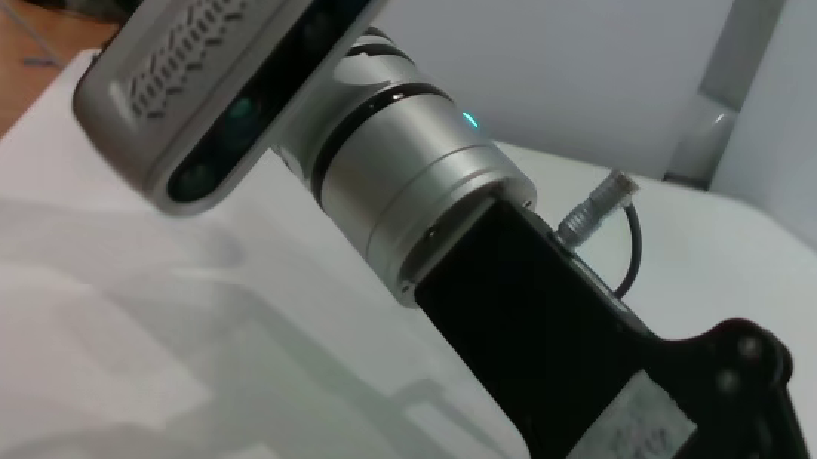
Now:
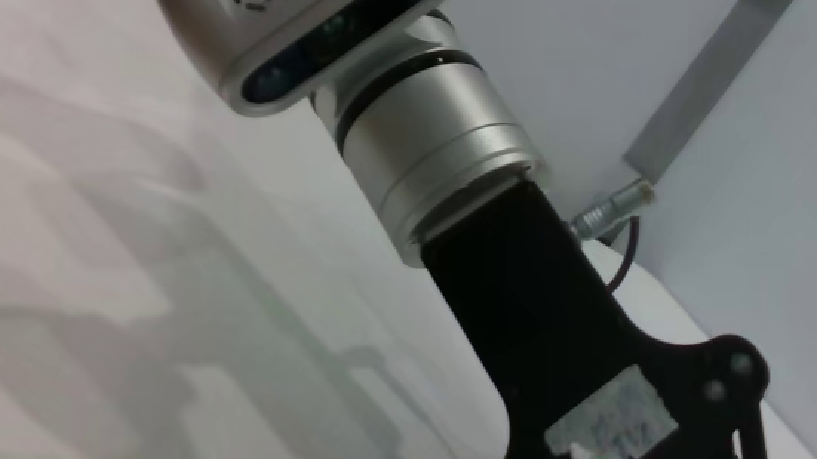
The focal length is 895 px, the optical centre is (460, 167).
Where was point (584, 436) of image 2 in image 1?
[605, 455]
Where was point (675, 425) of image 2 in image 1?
[694, 426]
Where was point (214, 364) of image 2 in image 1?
[258, 443]
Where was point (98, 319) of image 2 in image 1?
[135, 426]
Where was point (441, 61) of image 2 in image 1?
[395, 98]
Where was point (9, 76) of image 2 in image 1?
[39, 199]
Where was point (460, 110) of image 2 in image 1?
[420, 143]
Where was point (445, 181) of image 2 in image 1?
[413, 222]
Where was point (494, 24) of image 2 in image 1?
[525, 5]
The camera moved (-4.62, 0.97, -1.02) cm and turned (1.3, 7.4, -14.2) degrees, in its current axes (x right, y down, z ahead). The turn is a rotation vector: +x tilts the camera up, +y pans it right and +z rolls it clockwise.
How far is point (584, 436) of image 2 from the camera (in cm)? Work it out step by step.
Same point in image 1: (605, 455)
Lens distortion: small
Without the rotation = (605, 455) rotated by (-1.3, -7.4, 14.2) degrees = (413, 488)
Disparity in x = 413 - 584 = -171 px
Pixels from centre = 413 - 460 = -47 px
Depth = (focal length * move right - pixels from centre * move ahead) / disparity = (895 * (-4.62) - (-47) * (-1.02)) / (-171) = (-4134.9 - 47.94) / (-171) = -4182.84 / (-171) = 24.5 cm
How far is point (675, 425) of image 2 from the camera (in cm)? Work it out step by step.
Same point in image 1: (694, 426)
Lens distortion: small
Without the rotation = (694, 426) rotated by (-1.3, -7.4, 14.2) degrees = (505, 477)
Disparity in x = 505 - 675 = -170 px
Pixels from centre = 505 - 460 = 45 px
Depth = (focal length * move right - pixels from centre * move ahead) / disparity = (895 * (-4.62) - 45 * (-1.02)) / (-170) = (-4134.9 - (-45.9)) / (-170) = -4089 / (-170) = 24.1 cm
